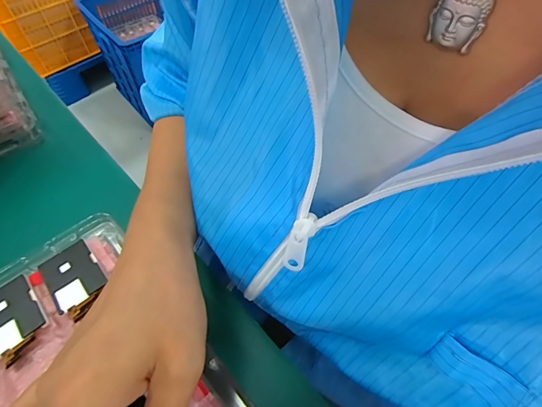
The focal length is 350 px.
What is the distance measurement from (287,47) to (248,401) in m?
0.194

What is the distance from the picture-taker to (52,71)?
138.4 centimetres

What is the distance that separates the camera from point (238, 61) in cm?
17.5

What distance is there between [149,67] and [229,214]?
0.181 m

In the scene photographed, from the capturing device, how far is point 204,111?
19.3cm

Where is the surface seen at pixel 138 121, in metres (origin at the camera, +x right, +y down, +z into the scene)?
(-0.533, -0.326, 1.398)

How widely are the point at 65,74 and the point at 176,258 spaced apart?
153.5 cm

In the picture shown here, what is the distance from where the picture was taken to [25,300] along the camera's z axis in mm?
233

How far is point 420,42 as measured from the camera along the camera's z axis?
6.46 inches

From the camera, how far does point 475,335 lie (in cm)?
17.6

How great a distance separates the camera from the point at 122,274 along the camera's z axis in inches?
6.93

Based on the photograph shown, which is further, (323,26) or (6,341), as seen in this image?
(6,341)

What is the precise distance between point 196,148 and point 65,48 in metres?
1.505

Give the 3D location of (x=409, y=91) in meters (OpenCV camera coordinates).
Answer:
(0.070, -0.057, 0.179)

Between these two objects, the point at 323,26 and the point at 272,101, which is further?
the point at 272,101

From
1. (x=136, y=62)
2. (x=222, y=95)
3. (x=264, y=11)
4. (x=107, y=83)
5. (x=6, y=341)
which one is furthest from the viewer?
(x=107, y=83)

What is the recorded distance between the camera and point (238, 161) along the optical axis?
189mm

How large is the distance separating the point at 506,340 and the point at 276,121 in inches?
6.00

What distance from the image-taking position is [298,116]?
16.1 cm

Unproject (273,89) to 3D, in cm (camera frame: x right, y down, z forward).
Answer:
(0.1, -5.6, 17.1)

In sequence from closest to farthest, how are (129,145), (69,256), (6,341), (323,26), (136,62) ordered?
(323,26)
(6,341)
(69,256)
(136,62)
(129,145)

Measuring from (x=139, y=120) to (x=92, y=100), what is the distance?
0.259 meters

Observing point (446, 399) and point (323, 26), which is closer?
point (323, 26)
